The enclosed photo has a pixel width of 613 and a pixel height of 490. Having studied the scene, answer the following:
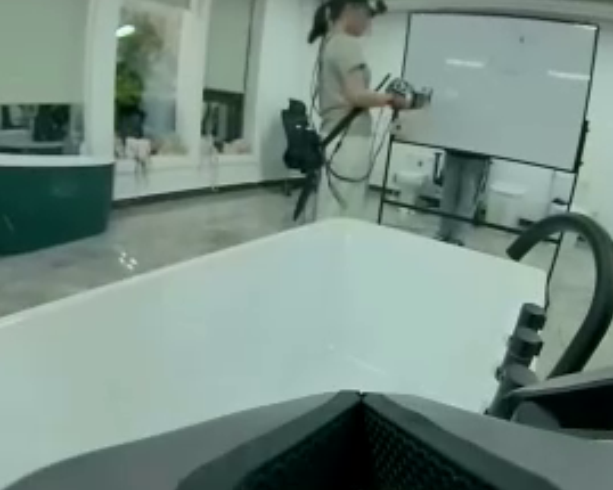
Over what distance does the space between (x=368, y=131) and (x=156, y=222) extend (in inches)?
77.37

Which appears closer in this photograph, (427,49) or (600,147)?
(427,49)

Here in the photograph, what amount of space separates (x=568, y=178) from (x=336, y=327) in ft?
11.106

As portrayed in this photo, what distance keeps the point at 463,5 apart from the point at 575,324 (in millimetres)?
3486

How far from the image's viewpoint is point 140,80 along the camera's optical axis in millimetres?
2893

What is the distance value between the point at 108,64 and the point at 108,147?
0.685 m

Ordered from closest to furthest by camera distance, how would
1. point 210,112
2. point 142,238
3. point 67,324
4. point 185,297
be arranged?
point 67,324
point 185,297
point 142,238
point 210,112

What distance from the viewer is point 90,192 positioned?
218.8cm

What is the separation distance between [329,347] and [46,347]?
81.3 centimetres

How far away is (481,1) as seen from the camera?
2.876 m

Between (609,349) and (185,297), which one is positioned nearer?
(185,297)

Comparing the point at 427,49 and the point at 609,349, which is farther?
the point at 427,49

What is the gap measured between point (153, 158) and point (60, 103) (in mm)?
949

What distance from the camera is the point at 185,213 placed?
3.020m

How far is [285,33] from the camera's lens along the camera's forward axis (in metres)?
3.752

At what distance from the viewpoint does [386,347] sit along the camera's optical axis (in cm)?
106.9

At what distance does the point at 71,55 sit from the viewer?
234.3 centimetres

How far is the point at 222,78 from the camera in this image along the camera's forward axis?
139.48 inches

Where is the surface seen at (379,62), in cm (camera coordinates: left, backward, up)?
(-89.6, -402.5, 235.6)

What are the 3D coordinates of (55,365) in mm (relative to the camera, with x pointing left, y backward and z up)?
(436, -530, -210)

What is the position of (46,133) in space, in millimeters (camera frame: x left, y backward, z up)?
(2128, -2437, 864)

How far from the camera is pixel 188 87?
3.223 meters

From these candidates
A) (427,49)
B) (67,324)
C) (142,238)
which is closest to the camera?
(67,324)
